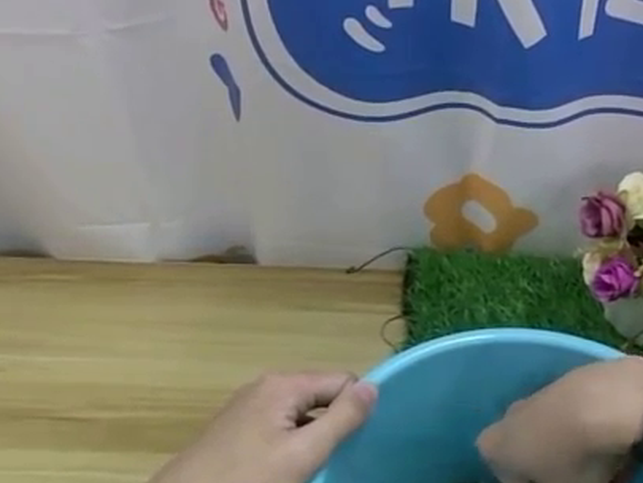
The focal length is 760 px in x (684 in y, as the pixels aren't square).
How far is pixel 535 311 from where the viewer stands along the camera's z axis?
0.625m

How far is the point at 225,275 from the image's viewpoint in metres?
0.721

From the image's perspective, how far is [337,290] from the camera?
0.689 m

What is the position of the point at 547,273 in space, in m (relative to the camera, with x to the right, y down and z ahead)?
(0.199, 0.030, 0.656)

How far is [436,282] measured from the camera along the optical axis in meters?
0.643

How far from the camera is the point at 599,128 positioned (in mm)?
565

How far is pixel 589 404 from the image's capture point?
1.047ft

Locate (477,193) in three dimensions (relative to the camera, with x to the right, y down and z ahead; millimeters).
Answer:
(127, -43, 617)

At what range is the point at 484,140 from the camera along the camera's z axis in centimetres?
57.3

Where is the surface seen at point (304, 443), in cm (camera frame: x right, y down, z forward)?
(-0.8, 10.1, 34.2)

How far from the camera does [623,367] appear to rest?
1.049 feet

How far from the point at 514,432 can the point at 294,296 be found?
0.351m

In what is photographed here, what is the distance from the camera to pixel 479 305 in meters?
0.630
